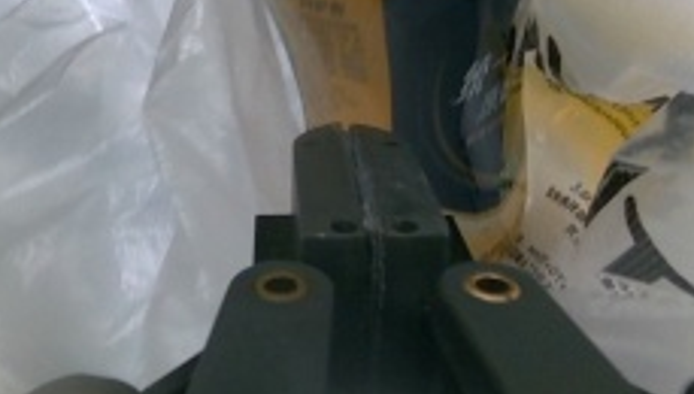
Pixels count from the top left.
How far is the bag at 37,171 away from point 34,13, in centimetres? 9.8cm
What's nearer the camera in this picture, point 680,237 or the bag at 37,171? point 680,237
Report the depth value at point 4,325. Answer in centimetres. 19.8cm
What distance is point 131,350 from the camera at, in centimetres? 19.0cm
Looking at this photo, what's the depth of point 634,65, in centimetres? 22.5cm
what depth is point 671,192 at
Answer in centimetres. 19.4cm
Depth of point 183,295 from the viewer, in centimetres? 19.7cm
